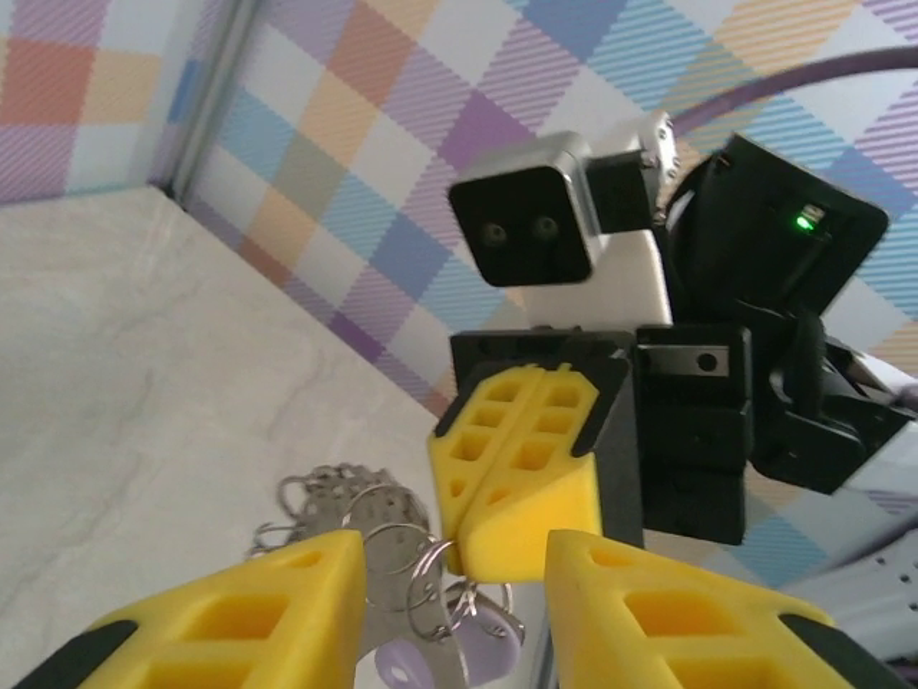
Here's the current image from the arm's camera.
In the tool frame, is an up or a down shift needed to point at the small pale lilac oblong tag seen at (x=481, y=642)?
Down.
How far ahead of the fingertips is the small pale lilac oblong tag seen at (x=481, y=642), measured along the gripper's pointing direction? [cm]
Approximately 2.6 cm.
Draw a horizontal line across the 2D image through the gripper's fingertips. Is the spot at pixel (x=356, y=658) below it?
Yep.
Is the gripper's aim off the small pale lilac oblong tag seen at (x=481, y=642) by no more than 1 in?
Nope.
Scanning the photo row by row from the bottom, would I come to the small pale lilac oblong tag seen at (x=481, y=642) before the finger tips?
Yep.
